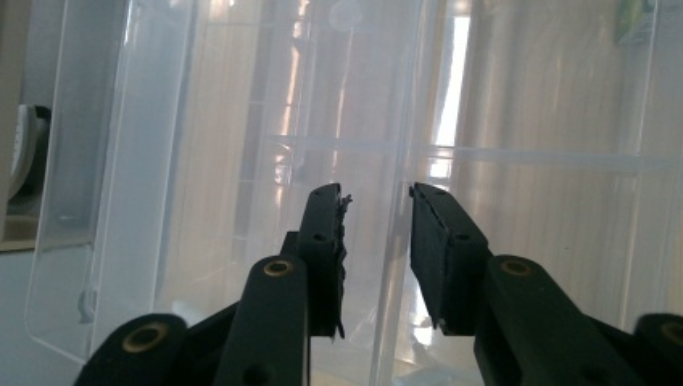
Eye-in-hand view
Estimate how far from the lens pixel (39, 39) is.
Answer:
Approximately 1467 mm
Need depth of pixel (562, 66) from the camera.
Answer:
Approximately 247 mm
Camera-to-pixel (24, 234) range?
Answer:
Approximately 1115 mm
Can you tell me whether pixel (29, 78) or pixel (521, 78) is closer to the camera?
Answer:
Pixel (521, 78)
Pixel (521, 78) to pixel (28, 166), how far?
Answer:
Approximately 1786 mm
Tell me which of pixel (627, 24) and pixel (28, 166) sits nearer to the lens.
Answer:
Pixel (627, 24)
